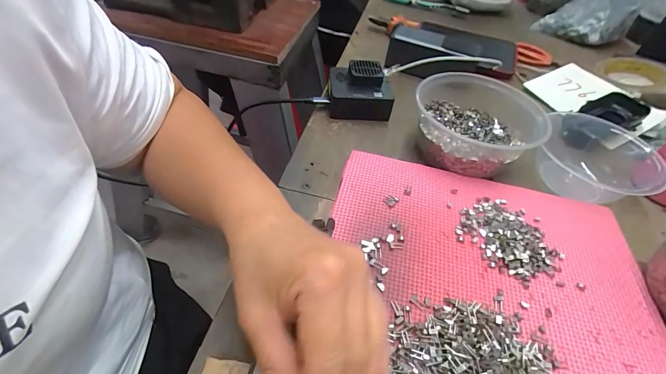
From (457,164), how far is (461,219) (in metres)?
0.07

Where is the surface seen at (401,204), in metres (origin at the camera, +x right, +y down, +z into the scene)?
(0.064, 0.016, 0.305)

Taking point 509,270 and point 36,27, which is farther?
point 509,270

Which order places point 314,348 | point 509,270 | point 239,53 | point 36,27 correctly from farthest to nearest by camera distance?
1. point 239,53
2. point 509,270
3. point 36,27
4. point 314,348

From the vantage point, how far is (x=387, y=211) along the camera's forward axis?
297 mm

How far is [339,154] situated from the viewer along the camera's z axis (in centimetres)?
36.2

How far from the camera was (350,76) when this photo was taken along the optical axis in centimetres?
40.8

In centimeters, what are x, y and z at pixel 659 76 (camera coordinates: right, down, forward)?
(52.6, -17.8, 52.7)

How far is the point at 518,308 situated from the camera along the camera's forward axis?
0.25 metres

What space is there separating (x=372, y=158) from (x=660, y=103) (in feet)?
1.46

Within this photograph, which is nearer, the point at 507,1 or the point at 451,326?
the point at 451,326

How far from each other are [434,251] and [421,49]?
0.34 meters

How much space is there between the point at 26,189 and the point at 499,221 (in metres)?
0.34

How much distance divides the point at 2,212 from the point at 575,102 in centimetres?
63.5

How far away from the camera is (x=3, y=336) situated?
167mm

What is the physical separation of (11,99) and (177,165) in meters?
0.11

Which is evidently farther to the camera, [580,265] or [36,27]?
[580,265]

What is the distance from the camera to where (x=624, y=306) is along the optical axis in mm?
259

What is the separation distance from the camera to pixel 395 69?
1.433 feet

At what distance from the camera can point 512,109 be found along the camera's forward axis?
0.38 m

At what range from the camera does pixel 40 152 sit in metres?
0.18

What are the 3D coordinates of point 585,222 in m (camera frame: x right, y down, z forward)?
(0.242, 0.034, 0.313)

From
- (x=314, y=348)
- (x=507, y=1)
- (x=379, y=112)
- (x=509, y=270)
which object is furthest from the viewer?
(x=507, y=1)
